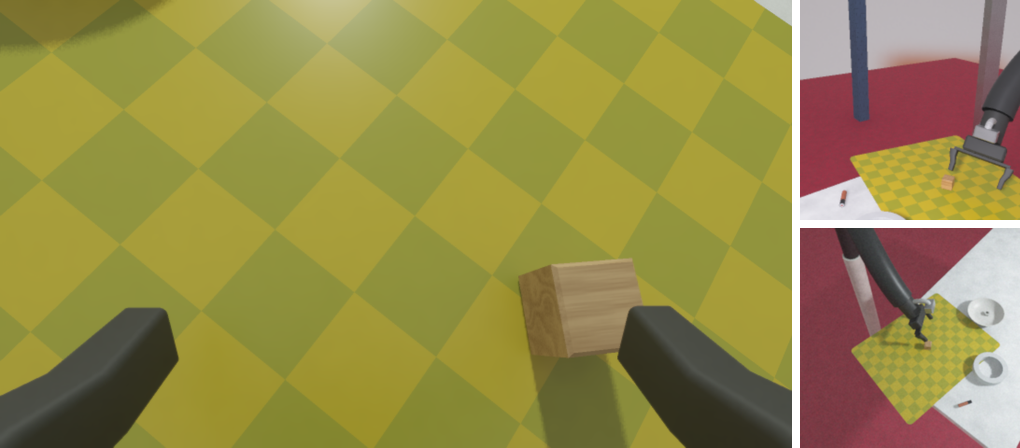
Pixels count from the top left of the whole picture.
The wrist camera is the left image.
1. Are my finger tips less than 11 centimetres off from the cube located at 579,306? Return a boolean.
true
